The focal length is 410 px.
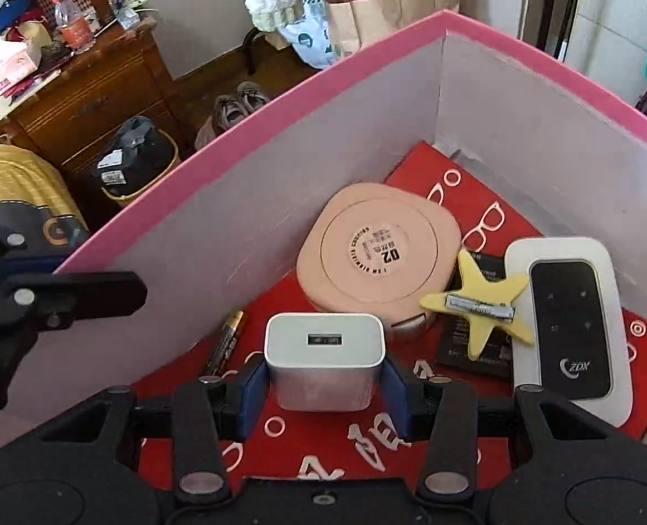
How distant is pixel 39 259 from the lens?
0.122 meters

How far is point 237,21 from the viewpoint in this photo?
4.176 feet

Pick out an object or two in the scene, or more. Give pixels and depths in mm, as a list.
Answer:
- battery (225, 344): 208 mm
- cluttered wooden cabinet (77, 91): 786 mm
- white charger block (325, 358): 129 mm
- peach round case (378, 252): 194 mm
- white pocket router (570, 324): 164 mm
- pink box (272, 146): 162 mm

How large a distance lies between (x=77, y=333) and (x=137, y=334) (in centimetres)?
3.3

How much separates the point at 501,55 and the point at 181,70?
4.546 feet

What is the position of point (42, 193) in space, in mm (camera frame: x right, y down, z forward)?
(-606, -153, 740)

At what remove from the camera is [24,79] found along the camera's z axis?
723 mm

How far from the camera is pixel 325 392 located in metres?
0.137

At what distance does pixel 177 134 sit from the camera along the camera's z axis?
1049 mm

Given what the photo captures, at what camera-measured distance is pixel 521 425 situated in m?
0.075

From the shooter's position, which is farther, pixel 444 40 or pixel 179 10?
pixel 179 10

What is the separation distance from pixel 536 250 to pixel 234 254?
0.146 meters

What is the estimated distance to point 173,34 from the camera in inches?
45.95

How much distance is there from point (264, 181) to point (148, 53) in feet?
2.955

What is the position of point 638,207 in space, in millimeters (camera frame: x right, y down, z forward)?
(145, -26, 150)

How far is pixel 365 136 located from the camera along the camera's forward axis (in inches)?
7.84

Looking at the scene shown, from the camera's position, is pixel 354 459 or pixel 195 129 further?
pixel 195 129

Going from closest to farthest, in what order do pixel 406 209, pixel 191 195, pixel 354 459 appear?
pixel 191 195, pixel 354 459, pixel 406 209
